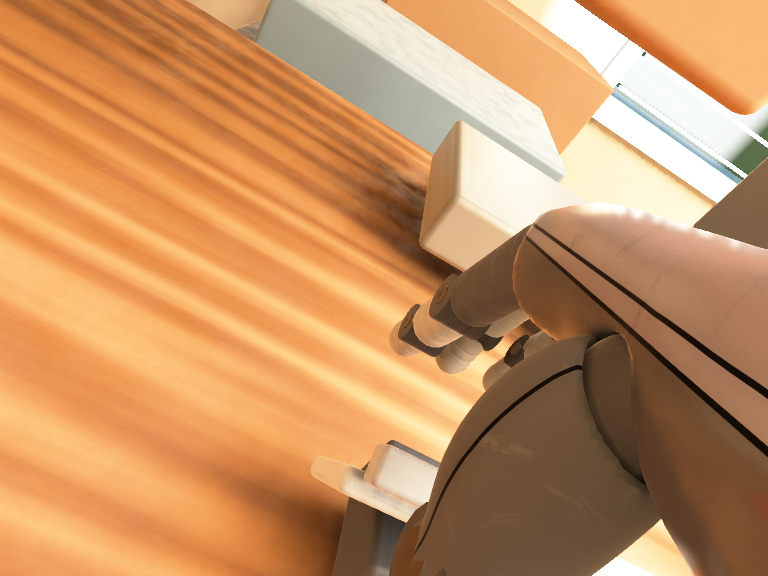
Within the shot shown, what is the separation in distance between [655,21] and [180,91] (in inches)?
13.94

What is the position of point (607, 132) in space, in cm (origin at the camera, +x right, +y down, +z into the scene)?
(104.1, -72.4, 246.2)

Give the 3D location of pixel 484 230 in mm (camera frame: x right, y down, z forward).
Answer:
(70, -40, 370)

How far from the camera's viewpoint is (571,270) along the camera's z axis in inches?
3.71

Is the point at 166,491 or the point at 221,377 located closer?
the point at 166,491

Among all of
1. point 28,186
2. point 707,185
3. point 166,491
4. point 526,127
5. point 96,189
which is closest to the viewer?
point 166,491

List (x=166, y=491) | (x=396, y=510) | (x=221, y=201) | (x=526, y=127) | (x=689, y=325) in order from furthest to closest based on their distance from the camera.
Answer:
(x=526, y=127), (x=221, y=201), (x=166, y=491), (x=396, y=510), (x=689, y=325)

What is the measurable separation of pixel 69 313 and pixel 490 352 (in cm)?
27.4

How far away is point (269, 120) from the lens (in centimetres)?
47.7

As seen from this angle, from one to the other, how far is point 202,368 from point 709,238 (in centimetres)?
22.6

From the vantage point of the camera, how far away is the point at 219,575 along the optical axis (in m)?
0.195

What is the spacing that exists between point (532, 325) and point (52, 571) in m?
0.379

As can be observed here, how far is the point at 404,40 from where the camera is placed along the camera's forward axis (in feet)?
3.550

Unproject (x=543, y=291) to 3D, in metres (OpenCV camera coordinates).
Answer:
(0.031, 0.001, 0.102)

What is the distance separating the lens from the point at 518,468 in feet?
0.246

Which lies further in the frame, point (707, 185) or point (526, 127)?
point (707, 185)

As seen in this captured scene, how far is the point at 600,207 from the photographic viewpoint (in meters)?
0.111

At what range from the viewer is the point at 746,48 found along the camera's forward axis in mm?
215

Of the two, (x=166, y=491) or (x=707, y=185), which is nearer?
(x=166, y=491)

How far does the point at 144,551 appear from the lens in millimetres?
188

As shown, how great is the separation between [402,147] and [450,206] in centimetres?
26.0

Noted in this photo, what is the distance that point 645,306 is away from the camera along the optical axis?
0.233 ft

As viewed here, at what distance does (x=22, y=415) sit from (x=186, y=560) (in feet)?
0.269
